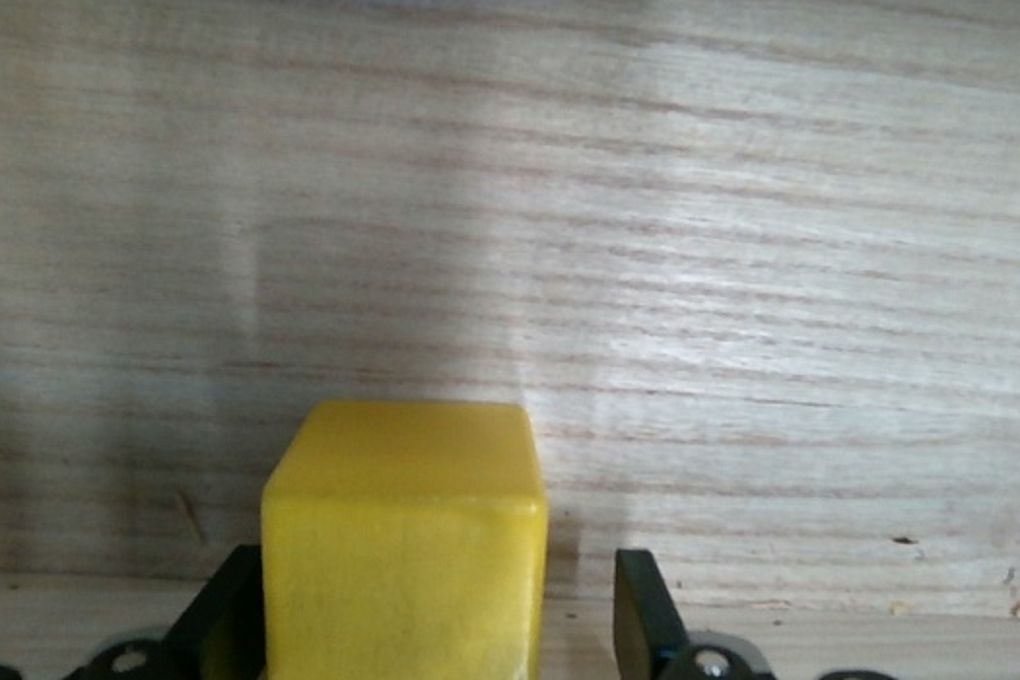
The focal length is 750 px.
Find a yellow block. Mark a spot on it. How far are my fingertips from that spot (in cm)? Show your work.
Where the fingertips would meet: pixel (450, 581), depth ≈ 16.4 cm
Yellow block: pixel (403, 508), depth ≈ 12.8 cm
Ahead = object depth - fingertip depth = 12.8 - 16.4 = -3.6 cm
Right of the fingertips ≈ -0.6 cm
Down from the fingertips ≈ -2.6 cm
Total distance = √(ahead² + right² + down²) = √((-3.6)² + (-0.6)² + (-2.6)²) = 4.5 cm
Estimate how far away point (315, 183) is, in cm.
16.1
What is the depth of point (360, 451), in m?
0.144
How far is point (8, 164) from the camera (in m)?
0.157
